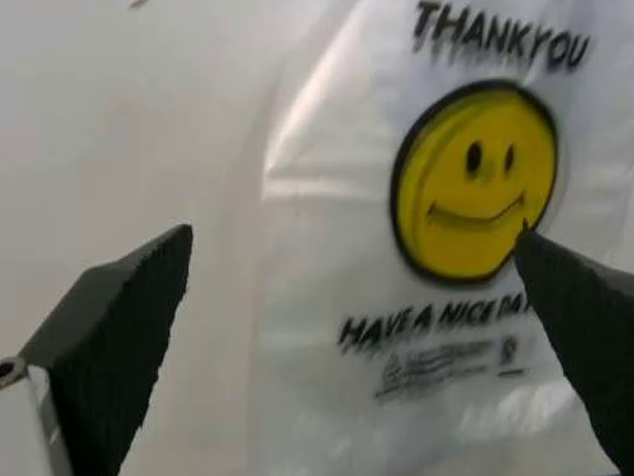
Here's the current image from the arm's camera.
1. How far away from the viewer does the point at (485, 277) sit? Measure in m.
0.299 meters.
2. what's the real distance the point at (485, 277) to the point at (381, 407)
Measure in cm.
Close to 10.4 centimeters.
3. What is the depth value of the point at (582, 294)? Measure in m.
Approximately 0.101 meters.
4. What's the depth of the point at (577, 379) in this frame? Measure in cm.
It's about 10.3 centimeters away.
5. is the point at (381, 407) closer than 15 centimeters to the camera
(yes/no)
no
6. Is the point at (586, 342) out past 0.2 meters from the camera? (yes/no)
no
